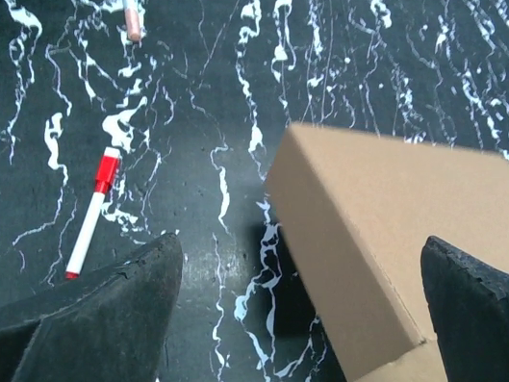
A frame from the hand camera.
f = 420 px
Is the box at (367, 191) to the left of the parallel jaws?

no

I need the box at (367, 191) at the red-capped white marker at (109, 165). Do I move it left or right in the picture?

left

